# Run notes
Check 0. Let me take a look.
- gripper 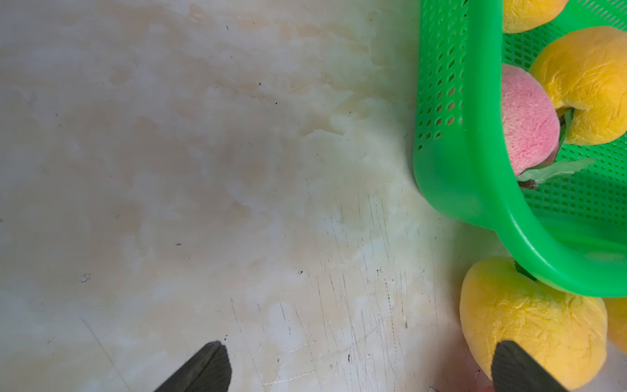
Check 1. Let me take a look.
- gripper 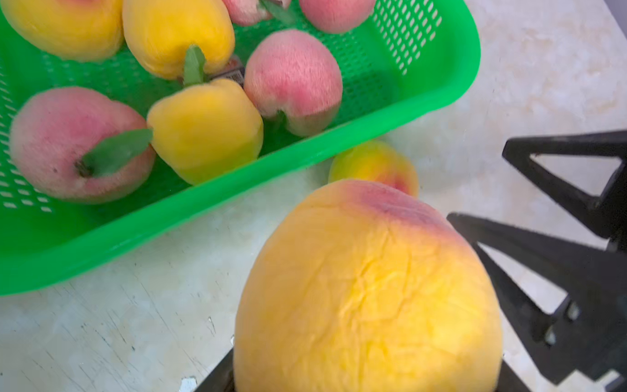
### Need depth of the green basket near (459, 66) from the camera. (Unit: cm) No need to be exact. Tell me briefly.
About 23 centimetres.

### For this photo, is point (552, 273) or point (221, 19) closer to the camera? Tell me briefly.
Pretty sure it's point (552, 273).

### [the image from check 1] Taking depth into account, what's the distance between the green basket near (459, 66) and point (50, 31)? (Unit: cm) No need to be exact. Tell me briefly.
Around 30 centimetres.

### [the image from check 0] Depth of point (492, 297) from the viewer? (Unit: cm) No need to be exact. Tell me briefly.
15 centimetres.

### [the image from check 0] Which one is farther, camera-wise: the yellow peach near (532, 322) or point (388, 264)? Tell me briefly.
It's point (388, 264).

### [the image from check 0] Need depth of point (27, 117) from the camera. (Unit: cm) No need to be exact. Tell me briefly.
15 centimetres.

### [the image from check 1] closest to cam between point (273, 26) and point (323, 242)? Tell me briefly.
Point (323, 242) is closest.

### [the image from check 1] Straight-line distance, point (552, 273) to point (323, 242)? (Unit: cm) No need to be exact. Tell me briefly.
Around 10 centimetres, point to point.

